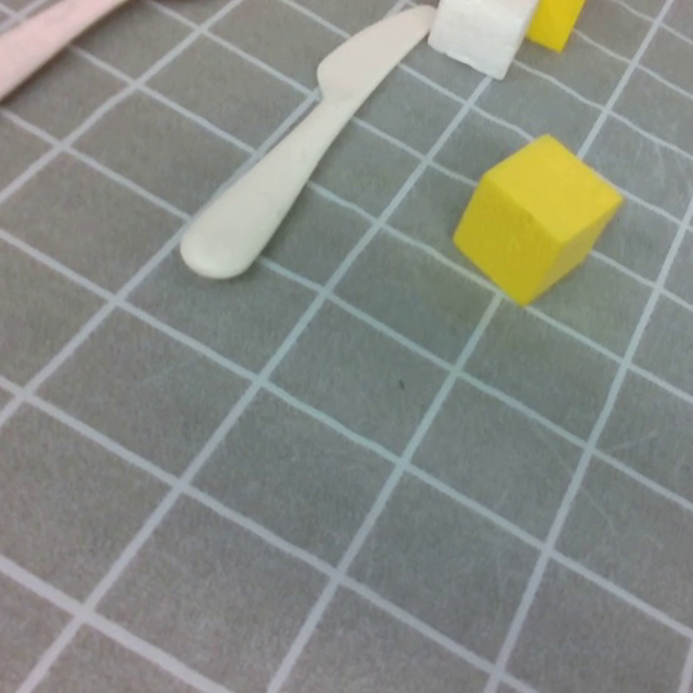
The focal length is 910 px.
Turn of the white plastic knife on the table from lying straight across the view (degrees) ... 65°
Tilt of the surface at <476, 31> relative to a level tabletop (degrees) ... 84°
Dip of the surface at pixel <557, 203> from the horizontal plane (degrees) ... 2°
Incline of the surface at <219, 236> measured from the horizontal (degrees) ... 0°
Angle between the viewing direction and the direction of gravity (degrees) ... 35°
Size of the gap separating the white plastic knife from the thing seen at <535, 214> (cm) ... 5 cm
